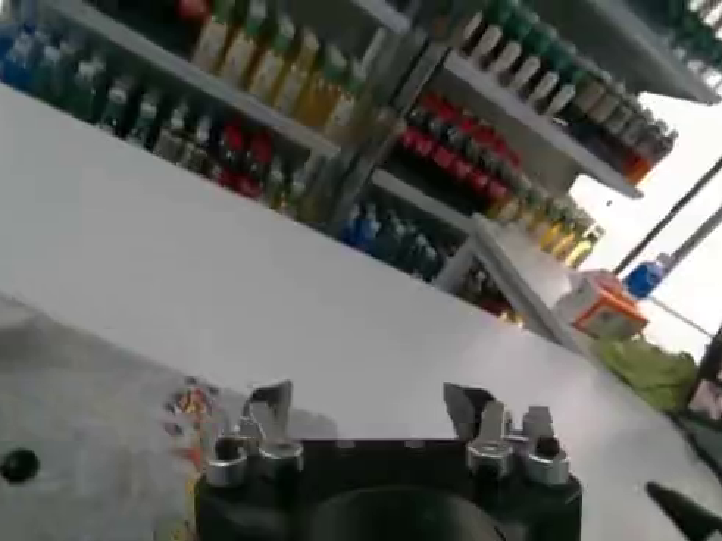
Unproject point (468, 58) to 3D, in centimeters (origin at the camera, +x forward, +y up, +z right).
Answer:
(132.4, 57.3, 28.8)

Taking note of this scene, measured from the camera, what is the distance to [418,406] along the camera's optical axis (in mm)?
440

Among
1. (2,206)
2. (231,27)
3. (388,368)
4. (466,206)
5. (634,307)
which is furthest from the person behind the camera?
(466,206)

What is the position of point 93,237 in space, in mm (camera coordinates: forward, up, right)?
(366, 25, -207)

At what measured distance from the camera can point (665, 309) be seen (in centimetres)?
281.8

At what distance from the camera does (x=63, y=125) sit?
0.47m

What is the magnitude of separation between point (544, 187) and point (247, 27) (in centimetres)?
100.4

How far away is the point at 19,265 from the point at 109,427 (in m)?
0.13

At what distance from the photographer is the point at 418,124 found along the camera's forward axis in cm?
135.0

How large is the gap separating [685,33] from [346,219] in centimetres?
112.5

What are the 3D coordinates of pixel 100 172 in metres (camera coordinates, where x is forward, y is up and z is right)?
(0.440, 0.091, -0.242)

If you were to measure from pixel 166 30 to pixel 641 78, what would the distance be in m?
1.49

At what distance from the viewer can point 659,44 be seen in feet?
4.52

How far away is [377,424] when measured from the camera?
0.39 m

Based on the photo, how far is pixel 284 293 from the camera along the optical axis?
1.510ft

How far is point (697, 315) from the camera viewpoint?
2.85 metres

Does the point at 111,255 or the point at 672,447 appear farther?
the point at 672,447

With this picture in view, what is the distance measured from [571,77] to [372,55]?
598 mm

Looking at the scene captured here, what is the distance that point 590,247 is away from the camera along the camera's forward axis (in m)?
1.72

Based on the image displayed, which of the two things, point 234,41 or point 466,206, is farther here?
point 466,206

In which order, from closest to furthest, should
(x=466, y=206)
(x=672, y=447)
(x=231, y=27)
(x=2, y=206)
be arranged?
(x=2, y=206)
(x=672, y=447)
(x=231, y=27)
(x=466, y=206)

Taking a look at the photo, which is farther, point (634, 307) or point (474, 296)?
point (474, 296)

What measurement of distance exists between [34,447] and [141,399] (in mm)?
62
